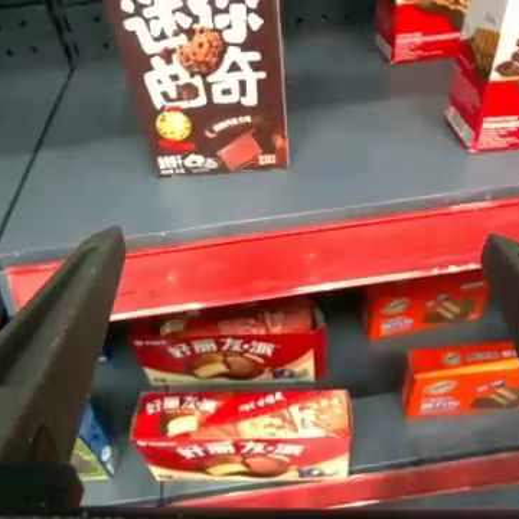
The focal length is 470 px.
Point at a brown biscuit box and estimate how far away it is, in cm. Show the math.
Location: (199, 45)
Endpoints: (131, 88), (282, 80)
Apparent size = sqrt((282 - 131)^2 + (88 - 80)^2) = 151 px
True size ≈ 9.1 cm
Depth = focal length * true size / apparent size = 470 * 9.1 / 151 = 28.3 cm
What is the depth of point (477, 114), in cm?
28.4
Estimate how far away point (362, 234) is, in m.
0.272
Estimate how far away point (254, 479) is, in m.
0.547
